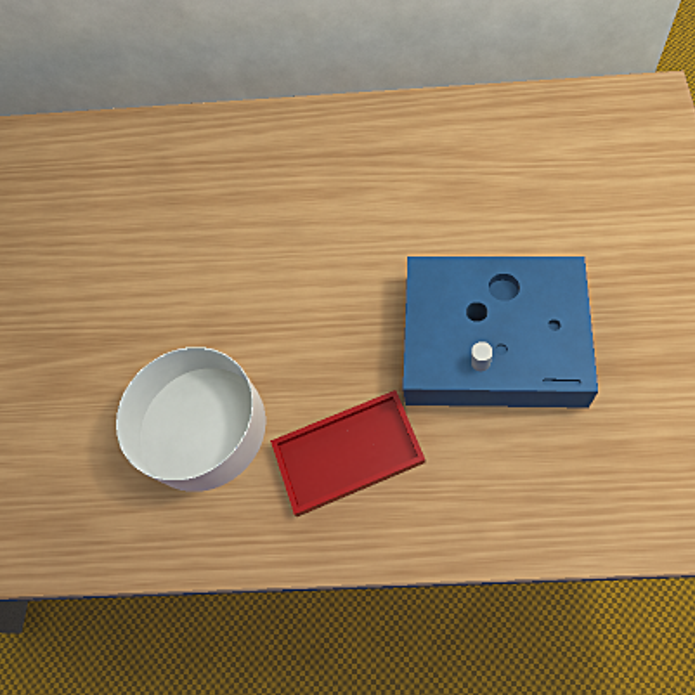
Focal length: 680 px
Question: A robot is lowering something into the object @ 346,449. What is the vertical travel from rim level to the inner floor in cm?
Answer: 1.0 cm

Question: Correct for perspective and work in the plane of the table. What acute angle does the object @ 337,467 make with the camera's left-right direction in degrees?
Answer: 20°

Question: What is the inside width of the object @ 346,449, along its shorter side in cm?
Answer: 7.3 cm

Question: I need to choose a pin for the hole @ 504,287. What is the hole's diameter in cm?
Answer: 3.5 cm

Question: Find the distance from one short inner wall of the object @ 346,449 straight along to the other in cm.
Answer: 13.6 cm

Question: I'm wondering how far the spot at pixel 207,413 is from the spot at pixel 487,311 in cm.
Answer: 33.8 cm

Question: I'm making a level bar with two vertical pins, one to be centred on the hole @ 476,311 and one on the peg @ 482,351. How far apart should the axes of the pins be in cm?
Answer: 6.0 cm

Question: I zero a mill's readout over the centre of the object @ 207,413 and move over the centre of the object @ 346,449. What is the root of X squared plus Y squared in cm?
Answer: 17.0 cm

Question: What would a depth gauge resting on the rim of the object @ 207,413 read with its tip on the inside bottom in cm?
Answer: 5.7 cm

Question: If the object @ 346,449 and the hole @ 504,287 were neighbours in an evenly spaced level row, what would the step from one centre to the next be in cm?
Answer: 24.7 cm

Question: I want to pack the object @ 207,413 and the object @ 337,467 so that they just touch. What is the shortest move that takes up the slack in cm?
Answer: 1.3 cm

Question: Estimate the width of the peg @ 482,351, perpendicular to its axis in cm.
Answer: 2.1 cm

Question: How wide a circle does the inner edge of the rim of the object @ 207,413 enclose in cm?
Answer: 14.3 cm

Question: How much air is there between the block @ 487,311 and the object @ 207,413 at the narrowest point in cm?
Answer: 15.8 cm

